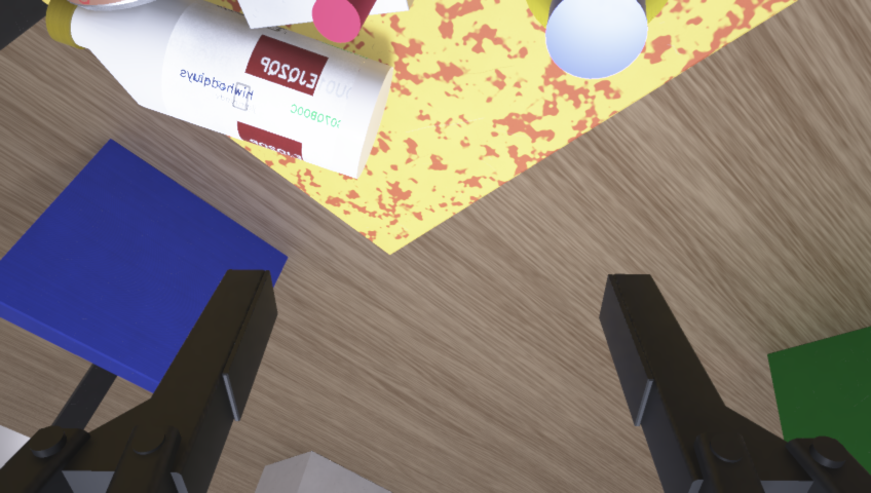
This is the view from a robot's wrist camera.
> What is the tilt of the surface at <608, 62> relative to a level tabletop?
0°
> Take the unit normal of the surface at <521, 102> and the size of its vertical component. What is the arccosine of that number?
0°
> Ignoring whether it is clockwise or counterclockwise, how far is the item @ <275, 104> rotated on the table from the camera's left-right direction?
15°
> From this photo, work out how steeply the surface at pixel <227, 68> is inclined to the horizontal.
44°
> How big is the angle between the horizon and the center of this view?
41°
